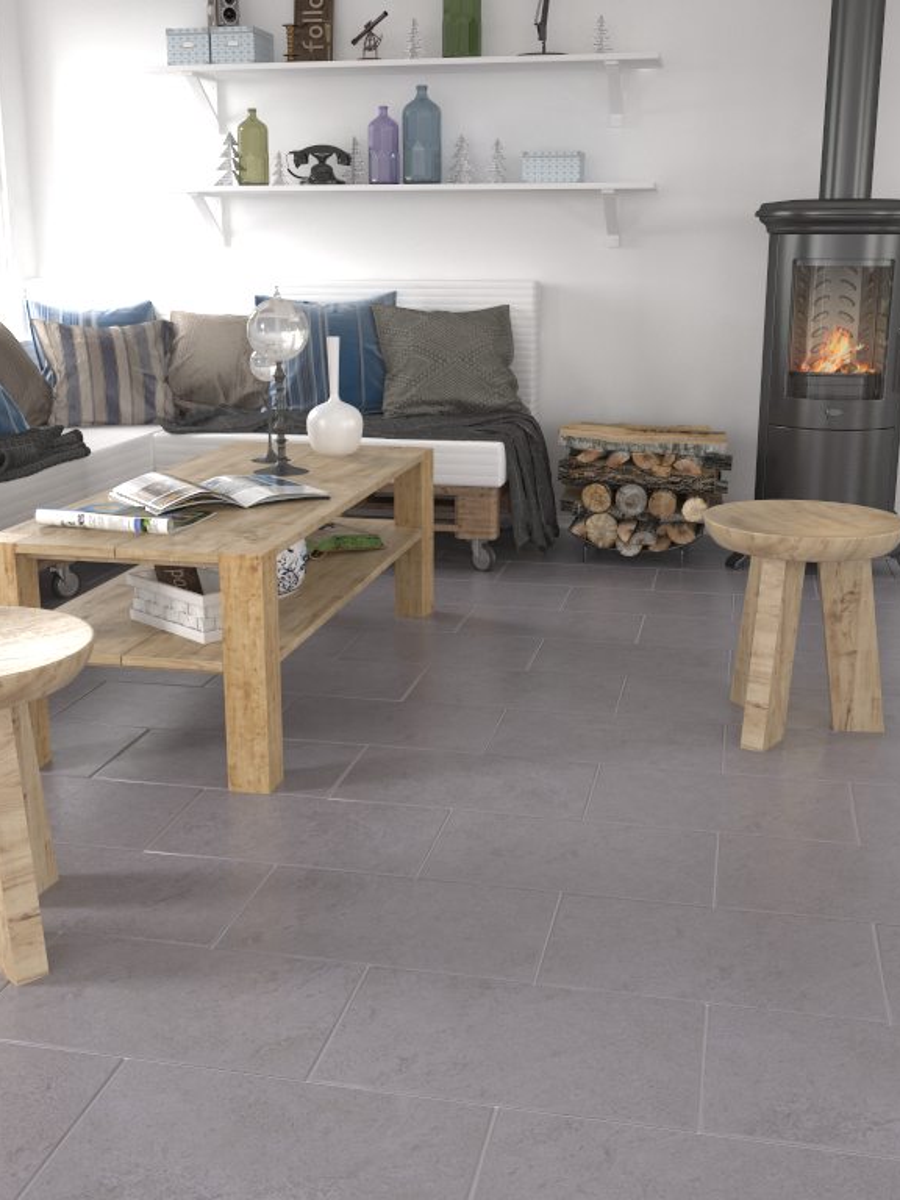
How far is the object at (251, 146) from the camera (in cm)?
502.7
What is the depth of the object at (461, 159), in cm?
494.6
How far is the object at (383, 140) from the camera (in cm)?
493.5
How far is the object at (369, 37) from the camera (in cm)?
488.9
